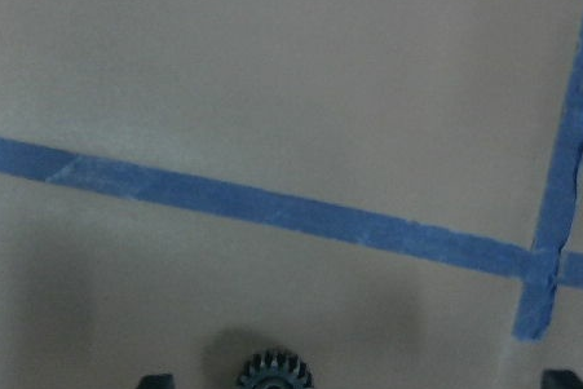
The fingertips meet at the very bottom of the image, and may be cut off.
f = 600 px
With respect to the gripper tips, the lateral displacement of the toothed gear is 2.2 cm left.
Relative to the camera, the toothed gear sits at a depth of 16.9 cm.
